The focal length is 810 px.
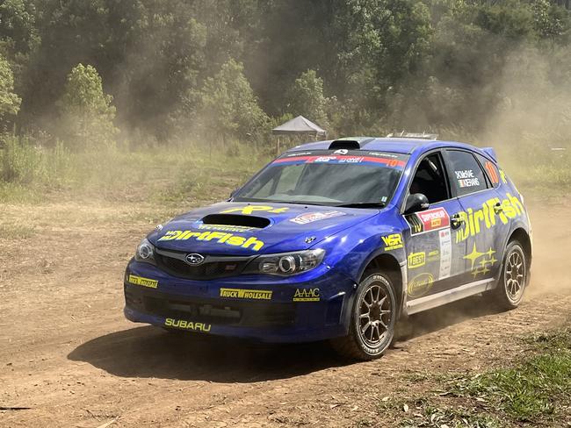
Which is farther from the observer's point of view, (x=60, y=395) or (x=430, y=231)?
(x=430, y=231)

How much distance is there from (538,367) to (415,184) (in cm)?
215

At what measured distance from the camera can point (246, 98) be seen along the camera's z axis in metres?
49.3

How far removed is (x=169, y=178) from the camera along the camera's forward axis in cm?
2230

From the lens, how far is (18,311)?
814 cm

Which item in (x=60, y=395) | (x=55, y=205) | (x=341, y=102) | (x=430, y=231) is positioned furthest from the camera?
(x=341, y=102)

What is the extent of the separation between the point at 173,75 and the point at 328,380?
48.6 meters

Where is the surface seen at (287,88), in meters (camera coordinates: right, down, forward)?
(0.16, -9.25, 59.78)

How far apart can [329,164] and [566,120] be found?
1518 inches

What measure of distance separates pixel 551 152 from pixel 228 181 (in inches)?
553

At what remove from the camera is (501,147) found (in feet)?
111

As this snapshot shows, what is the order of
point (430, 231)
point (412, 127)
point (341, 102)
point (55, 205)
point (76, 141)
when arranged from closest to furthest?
point (430, 231), point (55, 205), point (76, 141), point (412, 127), point (341, 102)

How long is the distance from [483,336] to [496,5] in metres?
47.8

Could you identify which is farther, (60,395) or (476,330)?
(476,330)

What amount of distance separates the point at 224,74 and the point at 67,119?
17924 mm

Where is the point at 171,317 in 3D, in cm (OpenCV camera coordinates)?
(-82, 75, 589)

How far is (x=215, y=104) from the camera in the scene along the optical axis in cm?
4828

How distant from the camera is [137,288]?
20.0 feet

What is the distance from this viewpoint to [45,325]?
294 inches

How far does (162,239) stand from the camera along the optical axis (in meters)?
6.12

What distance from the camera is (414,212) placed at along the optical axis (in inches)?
262

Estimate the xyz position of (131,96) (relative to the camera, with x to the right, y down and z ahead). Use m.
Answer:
(-9.75, -7.47, 51.50)
